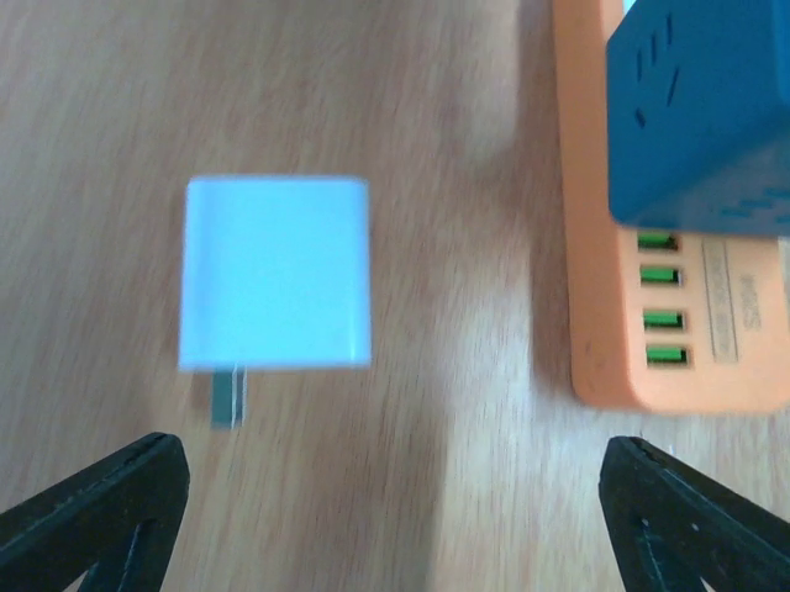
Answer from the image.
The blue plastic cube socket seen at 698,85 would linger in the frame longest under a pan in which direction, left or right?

right

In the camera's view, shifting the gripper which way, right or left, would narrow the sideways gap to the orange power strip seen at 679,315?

right

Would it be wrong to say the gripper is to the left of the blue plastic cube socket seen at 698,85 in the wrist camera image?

no

